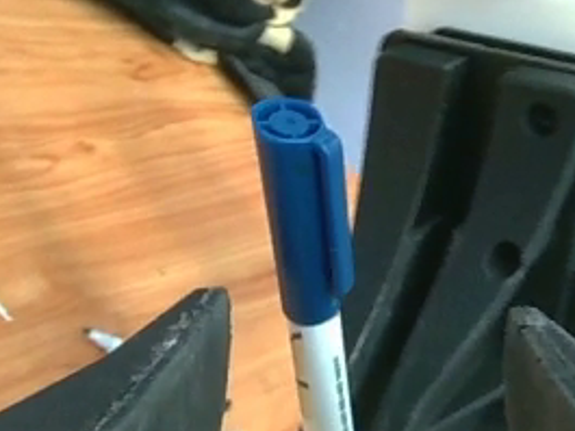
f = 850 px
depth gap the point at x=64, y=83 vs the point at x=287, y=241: 390 millimetres
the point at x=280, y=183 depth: 136 millimetres
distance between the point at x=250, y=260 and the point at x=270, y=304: 32 millimetres
